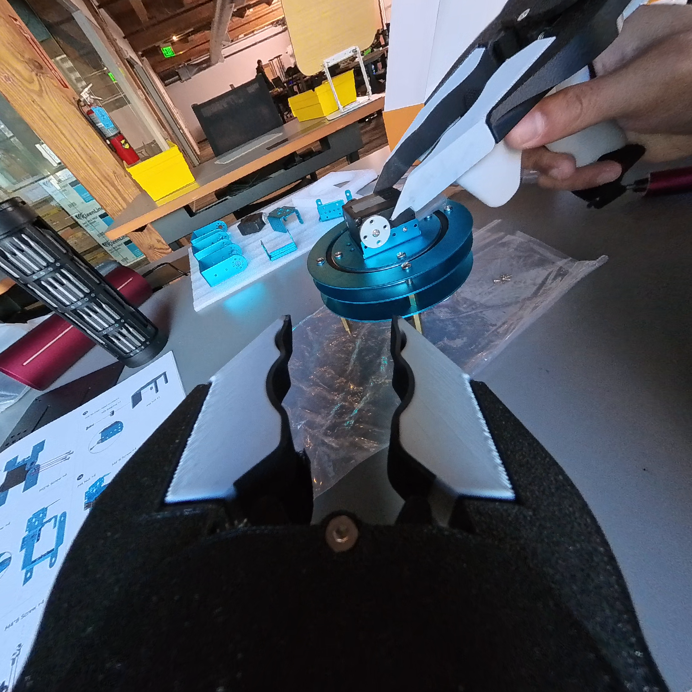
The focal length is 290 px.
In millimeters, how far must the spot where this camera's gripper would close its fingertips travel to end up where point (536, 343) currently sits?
139

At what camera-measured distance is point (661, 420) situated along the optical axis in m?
0.15

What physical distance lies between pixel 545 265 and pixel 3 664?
445 mm

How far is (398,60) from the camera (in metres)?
0.42

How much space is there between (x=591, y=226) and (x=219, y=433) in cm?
33.7

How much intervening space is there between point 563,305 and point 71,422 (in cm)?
46.6

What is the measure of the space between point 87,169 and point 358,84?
1971mm

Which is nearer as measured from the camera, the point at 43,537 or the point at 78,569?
the point at 78,569

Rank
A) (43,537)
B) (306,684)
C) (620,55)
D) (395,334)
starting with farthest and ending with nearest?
(43,537) > (620,55) > (395,334) > (306,684)

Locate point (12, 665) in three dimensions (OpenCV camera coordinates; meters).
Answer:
(-0.186, 0.178, 0.162)

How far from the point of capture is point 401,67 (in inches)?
16.74

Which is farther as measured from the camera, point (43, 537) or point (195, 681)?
point (43, 537)

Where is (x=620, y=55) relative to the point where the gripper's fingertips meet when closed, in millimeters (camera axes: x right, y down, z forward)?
(145, -139, 1)

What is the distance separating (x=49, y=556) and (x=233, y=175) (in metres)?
1.21

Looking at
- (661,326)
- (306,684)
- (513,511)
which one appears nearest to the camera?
(306,684)

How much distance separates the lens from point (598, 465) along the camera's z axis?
0.14 meters

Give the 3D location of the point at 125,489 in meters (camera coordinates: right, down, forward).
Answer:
(-0.047, 0.031, 0.062)

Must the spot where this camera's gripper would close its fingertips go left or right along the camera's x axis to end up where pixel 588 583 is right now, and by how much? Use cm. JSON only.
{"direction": "right", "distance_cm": 4.1}

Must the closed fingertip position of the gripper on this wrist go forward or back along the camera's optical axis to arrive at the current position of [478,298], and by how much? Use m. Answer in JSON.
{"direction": "forward", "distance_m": 0.092}

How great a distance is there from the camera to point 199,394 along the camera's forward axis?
0.286 ft

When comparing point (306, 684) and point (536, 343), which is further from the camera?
point (536, 343)

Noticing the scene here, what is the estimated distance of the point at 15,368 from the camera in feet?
1.14

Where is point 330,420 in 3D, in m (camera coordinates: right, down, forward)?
(-0.011, 0.053, 0.208)

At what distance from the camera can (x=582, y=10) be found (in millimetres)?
124

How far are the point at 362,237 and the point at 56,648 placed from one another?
0.19m

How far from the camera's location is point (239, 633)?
1.60 inches

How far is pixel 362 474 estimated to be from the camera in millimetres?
176
